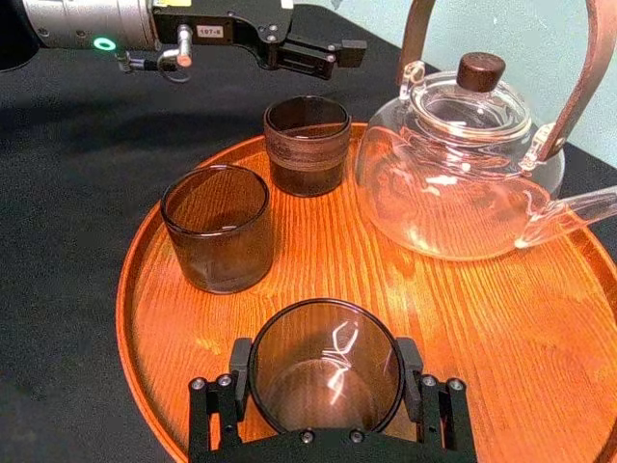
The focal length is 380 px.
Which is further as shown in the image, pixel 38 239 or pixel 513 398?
pixel 38 239

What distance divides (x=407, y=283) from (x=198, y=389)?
0.16 meters

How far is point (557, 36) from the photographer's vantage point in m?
0.39

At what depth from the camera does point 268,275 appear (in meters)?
0.27

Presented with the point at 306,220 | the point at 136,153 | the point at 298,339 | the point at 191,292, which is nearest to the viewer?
the point at 298,339

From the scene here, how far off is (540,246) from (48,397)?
0.34 m

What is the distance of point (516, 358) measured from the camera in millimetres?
222

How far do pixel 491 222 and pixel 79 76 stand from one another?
0.53 metres

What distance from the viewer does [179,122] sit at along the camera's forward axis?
1.372 ft

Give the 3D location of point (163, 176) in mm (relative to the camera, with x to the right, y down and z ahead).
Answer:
(-136, -57, 350)

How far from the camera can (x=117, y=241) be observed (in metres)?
0.29

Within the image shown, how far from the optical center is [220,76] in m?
0.50

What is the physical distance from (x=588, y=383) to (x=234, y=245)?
8.48 inches

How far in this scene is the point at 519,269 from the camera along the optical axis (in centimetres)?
26.9

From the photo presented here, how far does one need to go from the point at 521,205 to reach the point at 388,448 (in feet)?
0.58

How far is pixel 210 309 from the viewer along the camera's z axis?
0.806ft

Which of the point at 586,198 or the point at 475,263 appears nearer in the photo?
the point at 586,198

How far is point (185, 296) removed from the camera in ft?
0.83

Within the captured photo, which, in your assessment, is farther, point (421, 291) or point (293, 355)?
point (421, 291)

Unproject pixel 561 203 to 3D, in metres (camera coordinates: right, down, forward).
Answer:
(0.151, -0.021, 0.227)

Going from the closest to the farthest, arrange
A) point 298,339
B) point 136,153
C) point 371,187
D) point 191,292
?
point 298,339, point 191,292, point 371,187, point 136,153

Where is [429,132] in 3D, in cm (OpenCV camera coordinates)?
(7.7, -6.8, 24.4)

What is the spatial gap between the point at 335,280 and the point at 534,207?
0.439 feet
